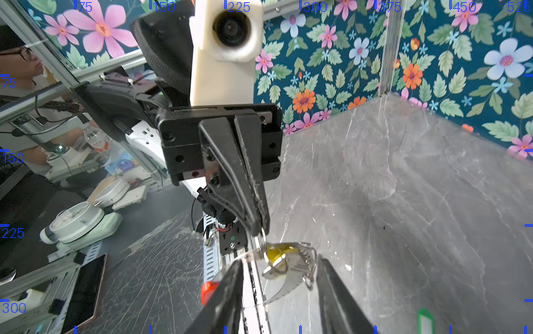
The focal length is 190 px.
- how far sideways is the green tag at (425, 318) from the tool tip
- right by 25.1 cm
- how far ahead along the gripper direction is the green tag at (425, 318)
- 10.8 cm
